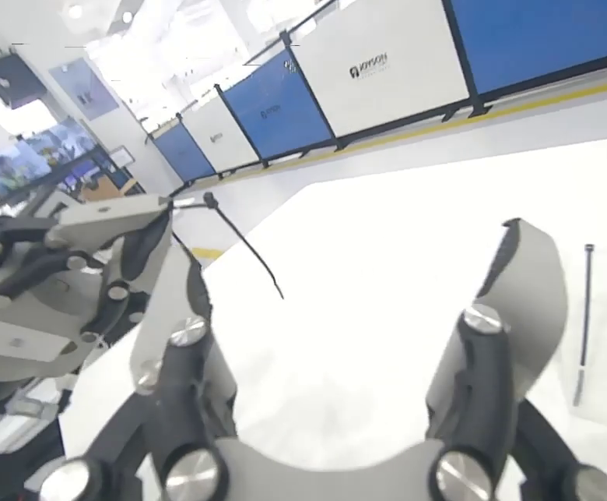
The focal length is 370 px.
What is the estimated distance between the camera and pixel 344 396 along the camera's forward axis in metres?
0.277

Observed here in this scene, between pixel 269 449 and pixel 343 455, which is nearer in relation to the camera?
pixel 343 455

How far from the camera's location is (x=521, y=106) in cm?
195.6

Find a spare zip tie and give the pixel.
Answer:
(587, 317)

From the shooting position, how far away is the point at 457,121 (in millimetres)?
2284

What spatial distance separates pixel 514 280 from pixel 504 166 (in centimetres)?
39.4

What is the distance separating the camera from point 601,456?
0.159m

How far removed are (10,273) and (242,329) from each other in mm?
288

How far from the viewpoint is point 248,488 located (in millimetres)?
60

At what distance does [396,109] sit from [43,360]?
9.460ft

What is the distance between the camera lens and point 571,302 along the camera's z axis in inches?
9.02

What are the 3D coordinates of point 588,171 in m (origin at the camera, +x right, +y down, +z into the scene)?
(0.290, -0.079, 0.318)

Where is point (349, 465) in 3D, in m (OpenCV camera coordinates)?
(0.033, 0.140, 0.228)

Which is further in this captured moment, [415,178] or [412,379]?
[415,178]

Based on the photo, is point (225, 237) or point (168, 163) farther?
point (168, 163)

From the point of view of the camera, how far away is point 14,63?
4.332 m

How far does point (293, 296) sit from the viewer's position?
0.440m

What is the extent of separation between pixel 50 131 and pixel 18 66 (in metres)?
0.773
